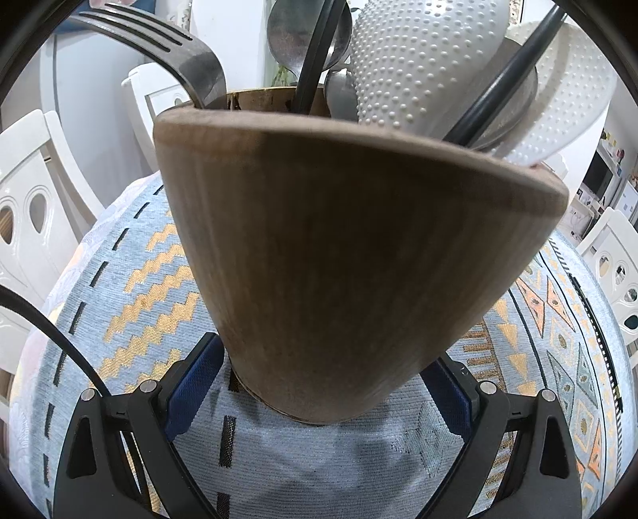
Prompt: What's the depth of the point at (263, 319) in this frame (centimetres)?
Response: About 4.9 centimetres

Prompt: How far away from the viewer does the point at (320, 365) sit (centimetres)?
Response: About 5.6 centimetres

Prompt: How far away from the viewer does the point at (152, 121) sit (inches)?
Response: About 11.5 inches

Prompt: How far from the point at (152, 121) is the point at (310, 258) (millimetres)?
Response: About 455 millimetres

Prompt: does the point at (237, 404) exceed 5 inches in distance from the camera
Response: No

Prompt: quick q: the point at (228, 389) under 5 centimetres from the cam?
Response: No

